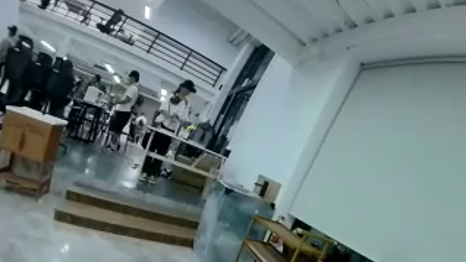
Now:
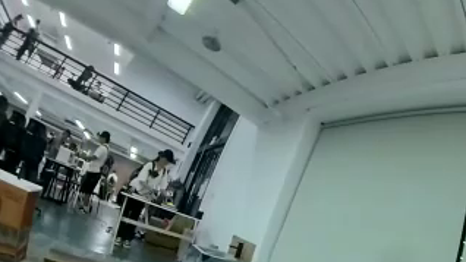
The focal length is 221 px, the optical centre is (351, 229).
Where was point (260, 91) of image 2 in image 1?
[298, 28]
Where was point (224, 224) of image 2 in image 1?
[251, 164]
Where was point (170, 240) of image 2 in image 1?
[196, 179]
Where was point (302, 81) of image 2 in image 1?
[344, 18]
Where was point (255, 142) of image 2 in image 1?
[289, 82]
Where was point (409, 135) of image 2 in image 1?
[457, 82]
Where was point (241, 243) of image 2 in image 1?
[266, 182]
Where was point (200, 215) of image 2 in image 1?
[227, 154]
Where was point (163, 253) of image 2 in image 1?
[188, 190]
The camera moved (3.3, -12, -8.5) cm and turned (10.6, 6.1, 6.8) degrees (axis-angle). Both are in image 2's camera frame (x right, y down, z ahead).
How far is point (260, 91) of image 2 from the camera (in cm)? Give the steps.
Match in image 1: (298, 28)
Lens distortion: too large to triangulate
Estimated depth ≈ 254.2 cm
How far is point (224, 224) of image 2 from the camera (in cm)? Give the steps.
Match in image 1: (251, 164)
Lens distortion: too large to triangulate
Estimated depth ≈ 269.9 cm
